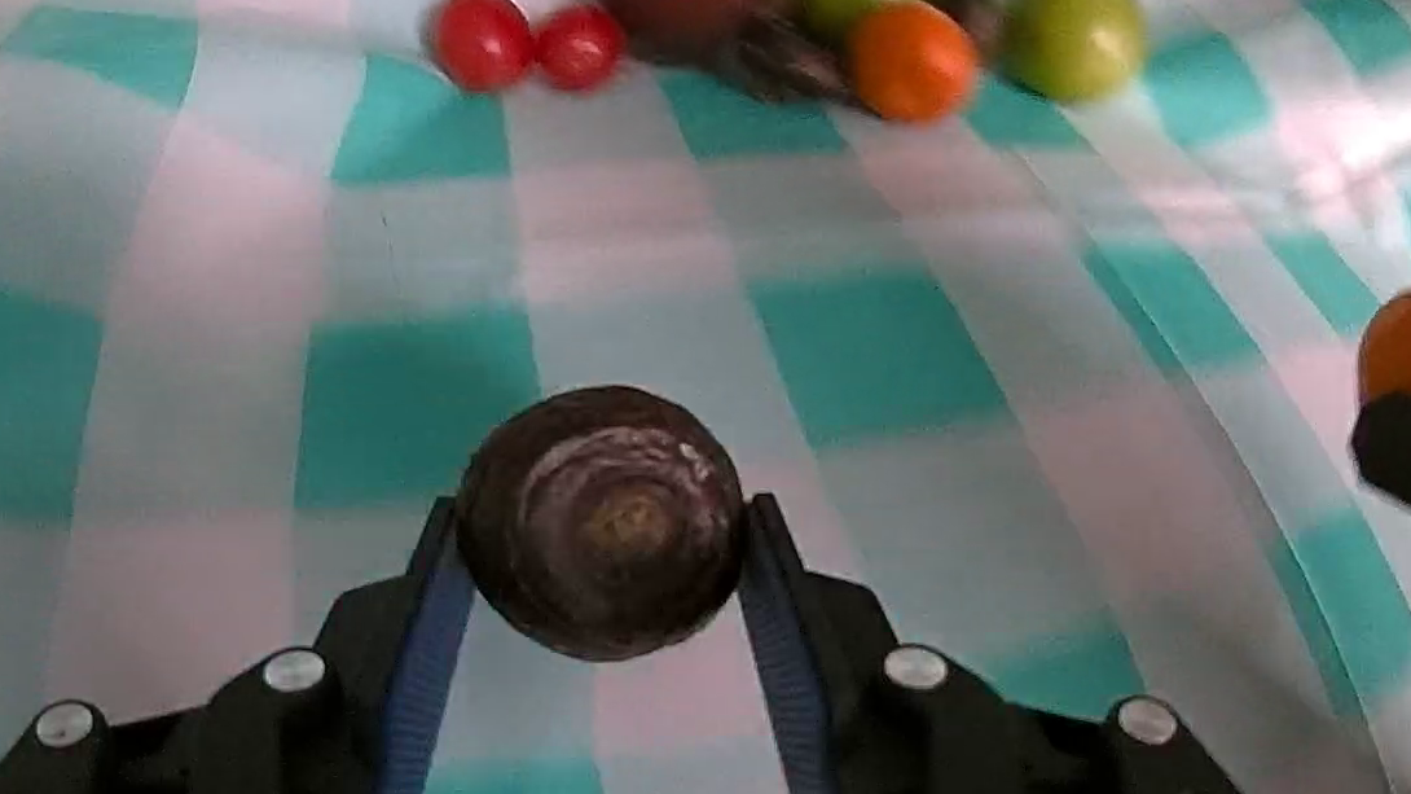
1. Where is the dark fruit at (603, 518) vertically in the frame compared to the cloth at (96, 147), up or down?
down
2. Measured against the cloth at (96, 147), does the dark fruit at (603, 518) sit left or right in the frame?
right
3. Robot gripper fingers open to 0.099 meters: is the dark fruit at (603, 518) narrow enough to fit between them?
yes
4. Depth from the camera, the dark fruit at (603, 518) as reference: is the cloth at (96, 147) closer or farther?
farther
